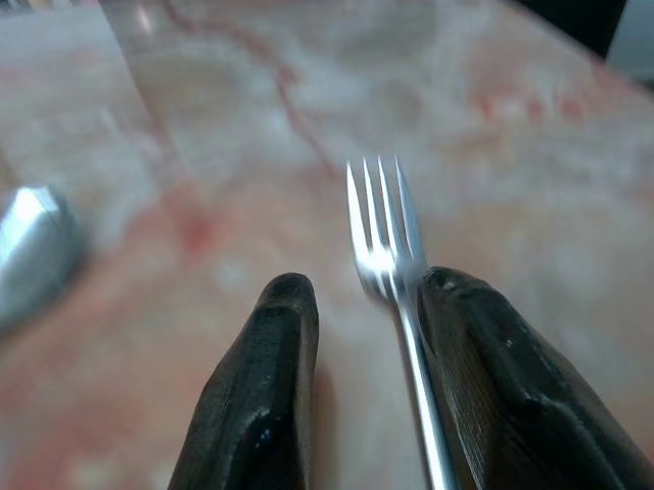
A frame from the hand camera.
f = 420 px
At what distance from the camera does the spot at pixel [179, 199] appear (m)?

0.189 m from the camera.

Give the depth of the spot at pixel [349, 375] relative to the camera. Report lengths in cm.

Close to 11.4 cm.

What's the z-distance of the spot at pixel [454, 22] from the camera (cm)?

About 34.0 cm from the camera.

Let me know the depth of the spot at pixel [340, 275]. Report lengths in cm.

It's 14.2 cm away.

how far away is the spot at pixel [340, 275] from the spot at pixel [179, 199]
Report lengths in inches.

approx 3.6 in

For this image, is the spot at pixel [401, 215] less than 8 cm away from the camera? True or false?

False

